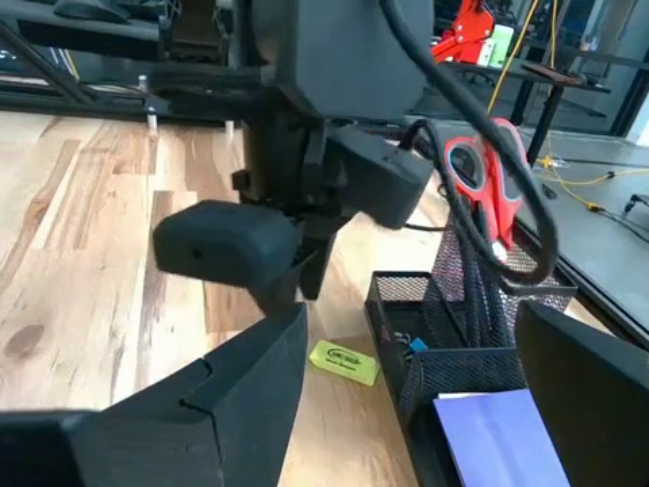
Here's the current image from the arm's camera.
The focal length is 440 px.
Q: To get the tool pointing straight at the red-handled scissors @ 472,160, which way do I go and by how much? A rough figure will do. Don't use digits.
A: right: fifty-three millimetres, then up: five millimetres
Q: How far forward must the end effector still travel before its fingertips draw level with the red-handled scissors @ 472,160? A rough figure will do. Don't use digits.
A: two hundred one millimetres
